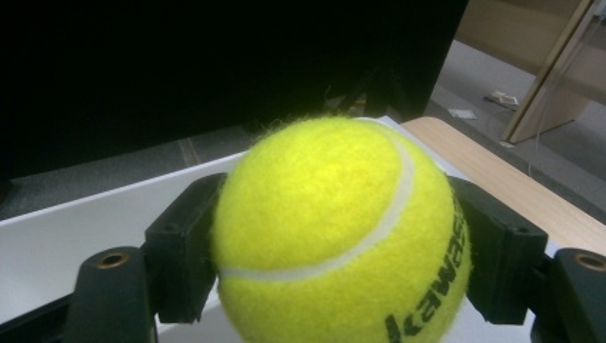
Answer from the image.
* **depth margin the spot at pixel column 570, row 107 over the spot at pixel column 412, row 99:** 24 cm
* **depth margin the spot at pixel column 316, row 87 over the spot at pixel column 69, row 237:** 112 cm
* **depth margin the spot at pixel column 378, row 107 over the spot at pixel column 372, row 55:** 20 cm
* **distance camera to the spot at pixel column 30, row 270:** 18 cm
